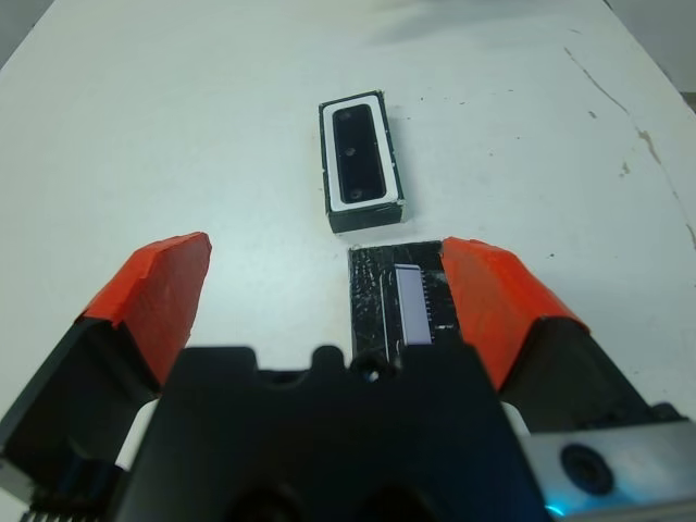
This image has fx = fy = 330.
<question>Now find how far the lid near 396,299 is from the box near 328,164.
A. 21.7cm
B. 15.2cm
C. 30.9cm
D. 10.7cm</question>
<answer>D</answer>
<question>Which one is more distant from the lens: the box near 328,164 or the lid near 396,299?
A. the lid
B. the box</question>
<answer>B</answer>
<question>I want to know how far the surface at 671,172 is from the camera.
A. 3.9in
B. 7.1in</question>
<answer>B</answer>
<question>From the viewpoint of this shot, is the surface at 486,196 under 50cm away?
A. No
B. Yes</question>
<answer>B</answer>
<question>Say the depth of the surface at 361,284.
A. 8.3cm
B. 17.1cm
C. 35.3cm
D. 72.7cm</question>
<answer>B</answer>
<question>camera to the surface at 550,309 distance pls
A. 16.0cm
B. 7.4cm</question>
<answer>B</answer>
